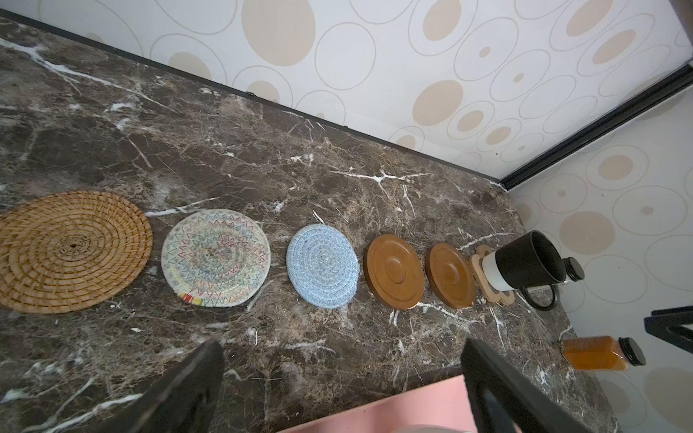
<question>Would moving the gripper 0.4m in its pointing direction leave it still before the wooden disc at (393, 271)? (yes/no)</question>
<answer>no</answer>
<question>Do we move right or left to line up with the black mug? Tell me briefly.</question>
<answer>Confirmed: right.</answer>
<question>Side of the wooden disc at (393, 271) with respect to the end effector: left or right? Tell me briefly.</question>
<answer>Right.</answer>
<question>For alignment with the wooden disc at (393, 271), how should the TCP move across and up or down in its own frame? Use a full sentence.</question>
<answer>It's 0.080m to the right and 0.148m down in the gripper's frame.</answer>
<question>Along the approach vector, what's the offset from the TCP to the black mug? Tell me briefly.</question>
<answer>Still 0.269m.</answer>
